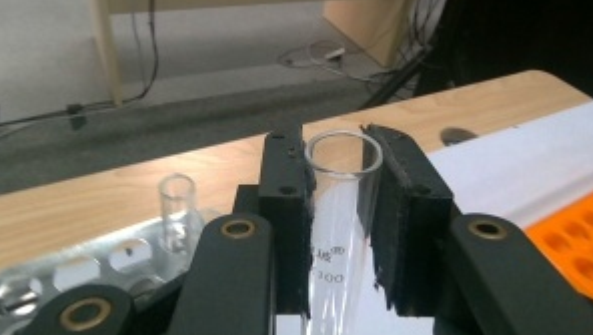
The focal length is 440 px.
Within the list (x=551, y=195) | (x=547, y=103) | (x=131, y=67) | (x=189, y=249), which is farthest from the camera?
(x=131, y=67)

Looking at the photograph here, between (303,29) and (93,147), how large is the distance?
48.82 inches

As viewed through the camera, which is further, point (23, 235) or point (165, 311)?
point (23, 235)

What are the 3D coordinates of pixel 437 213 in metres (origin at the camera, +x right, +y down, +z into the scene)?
(0.026, 0.008, 0.080)

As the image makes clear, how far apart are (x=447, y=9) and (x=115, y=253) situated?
4.799 ft

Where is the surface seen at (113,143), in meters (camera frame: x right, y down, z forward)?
(-0.585, -0.077, 1.373)

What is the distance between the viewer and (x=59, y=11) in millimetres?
2028

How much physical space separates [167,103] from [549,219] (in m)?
1.450

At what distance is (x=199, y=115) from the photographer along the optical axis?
1.534 m

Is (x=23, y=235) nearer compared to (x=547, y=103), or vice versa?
(x=23, y=235)

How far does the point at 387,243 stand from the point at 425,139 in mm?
395

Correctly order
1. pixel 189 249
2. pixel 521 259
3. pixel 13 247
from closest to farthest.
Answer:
pixel 521 259
pixel 189 249
pixel 13 247

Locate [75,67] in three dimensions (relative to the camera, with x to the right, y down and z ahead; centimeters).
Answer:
(-87.1, -39.4, 167.9)

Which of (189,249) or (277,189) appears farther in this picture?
(189,249)

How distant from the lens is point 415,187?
0.268 feet

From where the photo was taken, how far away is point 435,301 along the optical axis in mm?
85

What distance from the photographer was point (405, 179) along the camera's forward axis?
8.4 cm

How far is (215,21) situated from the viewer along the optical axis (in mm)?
2129

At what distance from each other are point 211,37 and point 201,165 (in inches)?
68.88

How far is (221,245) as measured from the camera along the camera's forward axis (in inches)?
2.76

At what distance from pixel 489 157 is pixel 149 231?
13.12 inches

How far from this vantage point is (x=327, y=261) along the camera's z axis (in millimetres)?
97

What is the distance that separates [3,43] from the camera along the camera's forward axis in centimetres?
175.5
